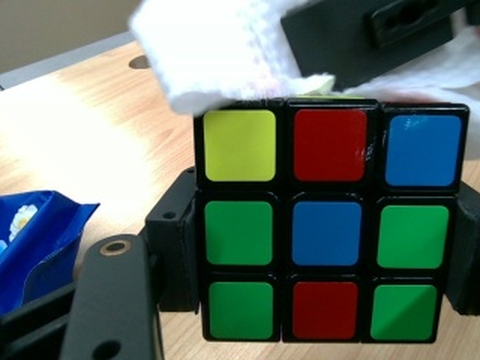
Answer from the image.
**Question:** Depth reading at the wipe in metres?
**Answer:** 0.087 meters

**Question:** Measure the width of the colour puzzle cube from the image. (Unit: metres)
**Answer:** 0.061 meters

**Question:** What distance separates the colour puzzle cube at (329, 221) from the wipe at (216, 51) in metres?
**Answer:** 0.054 meters

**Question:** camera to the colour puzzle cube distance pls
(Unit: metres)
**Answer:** 0.076 meters

